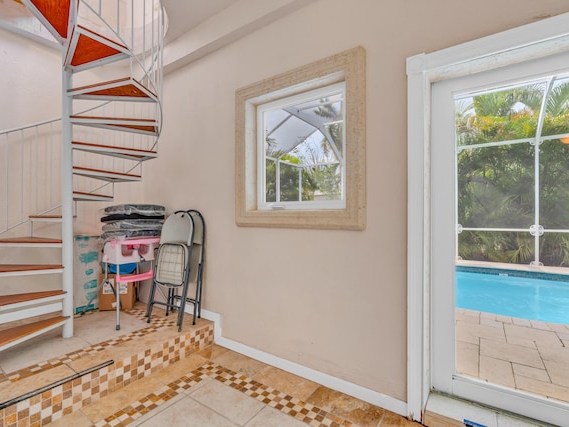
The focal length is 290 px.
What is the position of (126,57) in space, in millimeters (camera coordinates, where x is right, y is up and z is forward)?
(-1114, 1099, 2045)

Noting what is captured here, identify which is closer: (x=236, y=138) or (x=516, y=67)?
(x=516, y=67)

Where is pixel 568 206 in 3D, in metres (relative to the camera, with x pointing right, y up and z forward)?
(1.43, 0.04, 1.48)

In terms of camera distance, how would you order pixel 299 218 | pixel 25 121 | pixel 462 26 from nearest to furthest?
1. pixel 462 26
2. pixel 299 218
3. pixel 25 121

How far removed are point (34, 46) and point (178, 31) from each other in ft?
4.82

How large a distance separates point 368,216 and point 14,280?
128 inches

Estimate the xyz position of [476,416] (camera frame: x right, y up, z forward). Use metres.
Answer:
(1.03, -1.09, 1.57)

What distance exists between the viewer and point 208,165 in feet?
8.95

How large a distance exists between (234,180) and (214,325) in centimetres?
131

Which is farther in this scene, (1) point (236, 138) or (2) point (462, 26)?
(1) point (236, 138)

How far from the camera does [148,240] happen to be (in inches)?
108

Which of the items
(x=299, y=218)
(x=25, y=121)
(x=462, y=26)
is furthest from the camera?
(x=25, y=121)

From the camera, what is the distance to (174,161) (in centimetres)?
307

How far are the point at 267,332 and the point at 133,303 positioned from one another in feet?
5.77

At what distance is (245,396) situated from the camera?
6.14 ft

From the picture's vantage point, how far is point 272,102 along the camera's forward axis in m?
2.43

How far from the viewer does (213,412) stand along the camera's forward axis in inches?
67.9

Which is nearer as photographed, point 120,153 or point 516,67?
point 516,67

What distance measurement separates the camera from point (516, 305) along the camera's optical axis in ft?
5.44

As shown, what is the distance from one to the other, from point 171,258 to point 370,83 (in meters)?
2.13

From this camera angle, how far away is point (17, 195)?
9.09 ft

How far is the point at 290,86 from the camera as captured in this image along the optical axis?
85.4 inches

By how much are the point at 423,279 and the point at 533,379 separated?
2.53 feet
